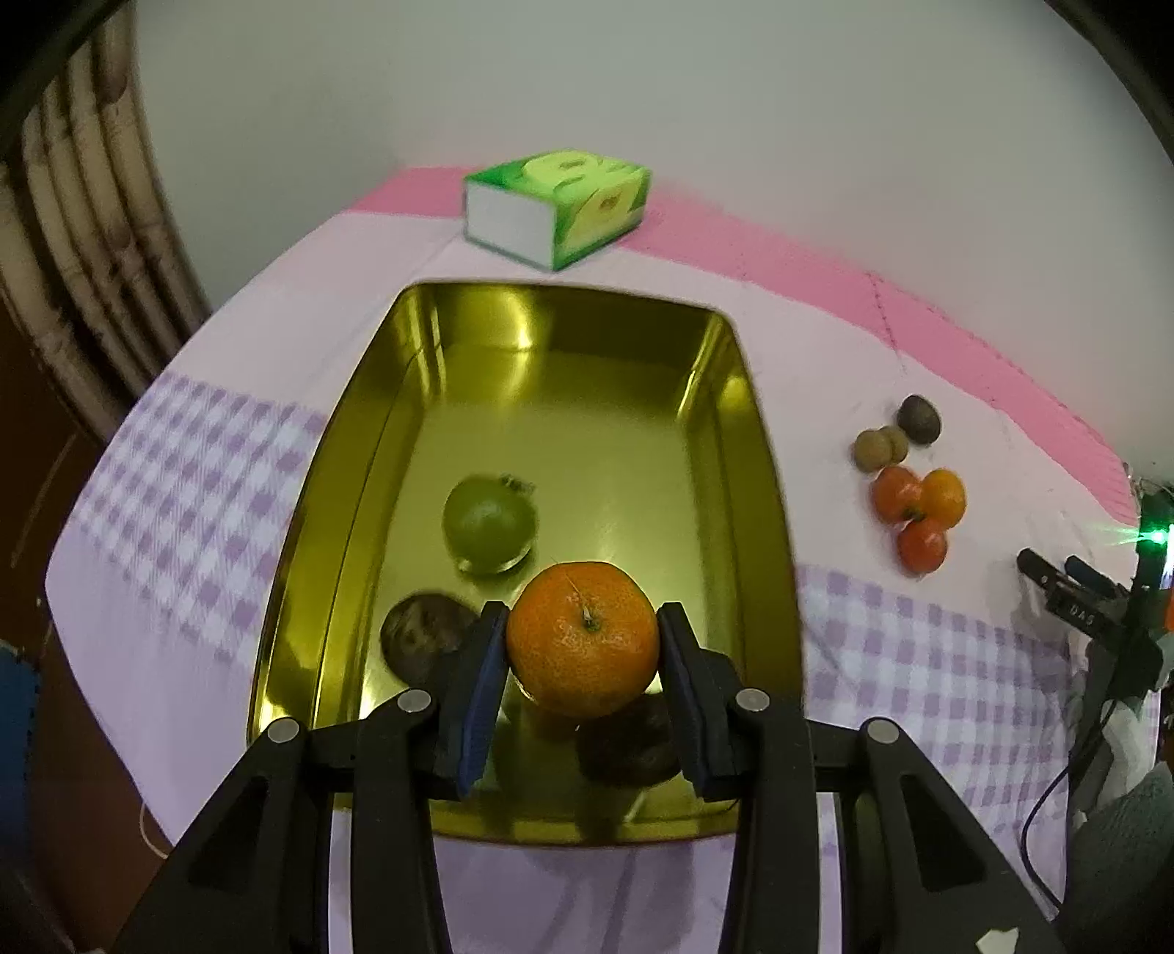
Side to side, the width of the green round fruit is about 36 millimetres.
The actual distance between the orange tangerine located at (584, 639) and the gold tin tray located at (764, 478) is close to 110 millimetres.
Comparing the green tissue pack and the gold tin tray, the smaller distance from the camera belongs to the gold tin tray.
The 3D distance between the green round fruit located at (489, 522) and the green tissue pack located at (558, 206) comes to 227 millimetres.
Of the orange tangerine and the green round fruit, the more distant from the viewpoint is the green round fruit.
